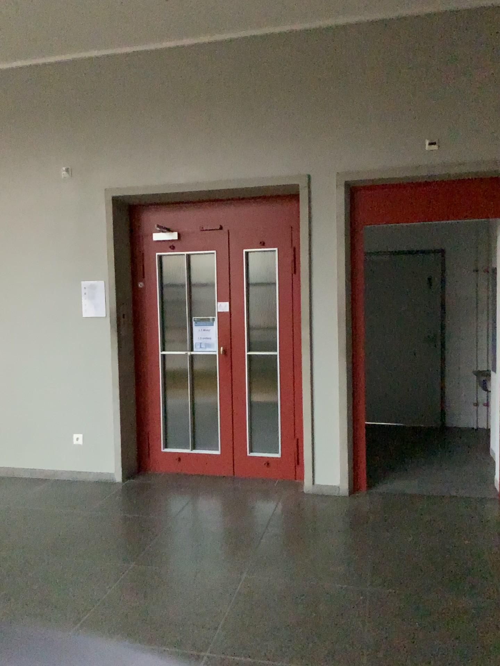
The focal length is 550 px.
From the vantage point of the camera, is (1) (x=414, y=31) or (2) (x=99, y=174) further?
(2) (x=99, y=174)

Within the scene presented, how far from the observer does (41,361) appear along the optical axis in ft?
15.9

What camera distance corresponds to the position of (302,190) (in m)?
4.27

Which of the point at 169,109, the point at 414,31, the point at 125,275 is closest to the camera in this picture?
the point at 414,31

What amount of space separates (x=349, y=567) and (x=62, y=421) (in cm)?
282

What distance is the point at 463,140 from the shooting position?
12.9 feet

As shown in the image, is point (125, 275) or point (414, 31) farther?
point (125, 275)

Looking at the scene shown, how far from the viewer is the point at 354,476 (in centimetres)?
428

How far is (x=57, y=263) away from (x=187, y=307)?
3.86 feet

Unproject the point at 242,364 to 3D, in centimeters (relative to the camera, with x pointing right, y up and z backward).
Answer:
(-6, -33, -470)

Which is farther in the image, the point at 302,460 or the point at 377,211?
the point at 302,460

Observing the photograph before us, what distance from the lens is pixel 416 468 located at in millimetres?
4750

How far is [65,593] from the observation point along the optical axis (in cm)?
288

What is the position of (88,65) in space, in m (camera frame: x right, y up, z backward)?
(-1.32, 2.15, -4.56)

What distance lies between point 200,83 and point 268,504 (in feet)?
10.8

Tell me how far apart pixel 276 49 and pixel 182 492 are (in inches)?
138

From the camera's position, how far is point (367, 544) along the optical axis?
3.38m

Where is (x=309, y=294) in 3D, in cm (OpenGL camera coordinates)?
(48, 25, -433)

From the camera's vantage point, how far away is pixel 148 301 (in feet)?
15.9

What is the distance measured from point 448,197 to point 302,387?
6.05ft

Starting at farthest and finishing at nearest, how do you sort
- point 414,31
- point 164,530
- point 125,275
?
point 125,275
point 414,31
point 164,530

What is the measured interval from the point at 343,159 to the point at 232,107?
3.22 feet

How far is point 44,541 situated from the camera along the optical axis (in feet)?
11.4
